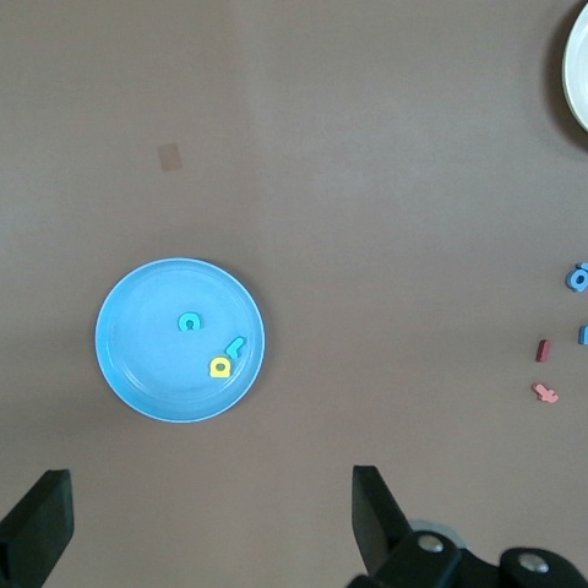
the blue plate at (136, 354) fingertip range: 42.8 centimetres
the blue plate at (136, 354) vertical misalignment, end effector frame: down by 4.1 centimetres
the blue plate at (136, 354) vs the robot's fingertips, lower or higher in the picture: higher
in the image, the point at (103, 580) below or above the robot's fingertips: below
